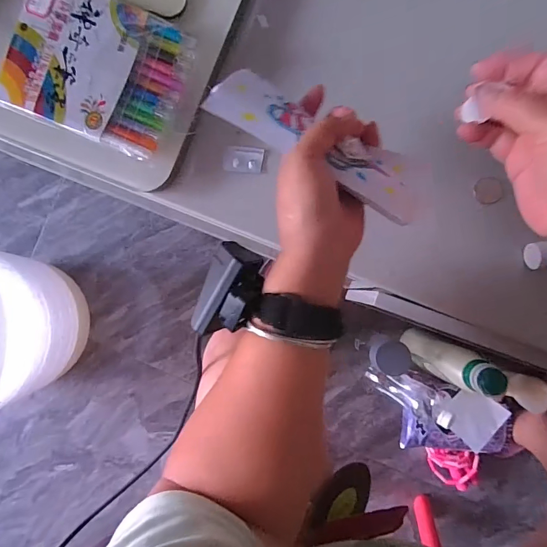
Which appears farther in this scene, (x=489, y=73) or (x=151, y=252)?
(x=151, y=252)

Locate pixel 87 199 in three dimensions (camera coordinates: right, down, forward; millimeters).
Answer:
(-377, -151, 762)

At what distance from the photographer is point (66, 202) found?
759 millimetres

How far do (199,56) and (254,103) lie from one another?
112 mm

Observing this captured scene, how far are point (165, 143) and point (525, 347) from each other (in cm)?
37.7

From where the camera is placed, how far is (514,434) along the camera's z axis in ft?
2.068

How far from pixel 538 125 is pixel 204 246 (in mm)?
609

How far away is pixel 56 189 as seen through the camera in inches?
29.73

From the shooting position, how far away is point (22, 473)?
744mm

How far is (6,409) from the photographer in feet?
2.393

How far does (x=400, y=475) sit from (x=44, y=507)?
696 millimetres

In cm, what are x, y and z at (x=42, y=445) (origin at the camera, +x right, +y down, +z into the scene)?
(-45.9, 34.1, 74.5)

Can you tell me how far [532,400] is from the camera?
1.872 feet

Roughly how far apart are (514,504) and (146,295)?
0.791m

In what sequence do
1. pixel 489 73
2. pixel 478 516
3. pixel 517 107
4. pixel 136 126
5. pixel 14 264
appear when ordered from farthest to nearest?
pixel 478 516 > pixel 14 264 > pixel 136 126 > pixel 489 73 > pixel 517 107

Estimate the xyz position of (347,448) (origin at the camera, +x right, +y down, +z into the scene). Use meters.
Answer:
(0.140, 0.332, 0.713)

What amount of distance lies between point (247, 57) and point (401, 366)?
22.01 inches

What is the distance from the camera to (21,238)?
2.479 feet

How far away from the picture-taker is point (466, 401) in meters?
0.658

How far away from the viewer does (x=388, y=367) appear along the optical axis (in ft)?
2.251

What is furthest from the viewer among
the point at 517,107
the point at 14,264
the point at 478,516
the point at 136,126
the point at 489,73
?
the point at 478,516

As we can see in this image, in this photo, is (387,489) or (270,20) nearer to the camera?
(270,20)

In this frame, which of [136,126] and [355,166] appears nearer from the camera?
[355,166]
